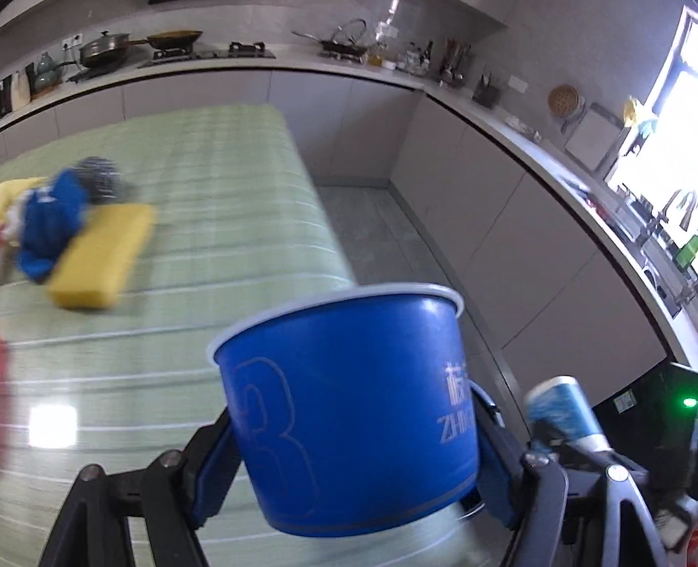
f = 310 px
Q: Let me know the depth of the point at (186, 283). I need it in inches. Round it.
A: Somewhere near 8 in.
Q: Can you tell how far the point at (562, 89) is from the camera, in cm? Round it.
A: 116 cm or so.
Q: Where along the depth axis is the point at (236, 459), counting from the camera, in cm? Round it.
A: 8 cm from the camera.
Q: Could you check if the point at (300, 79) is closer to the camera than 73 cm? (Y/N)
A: N.
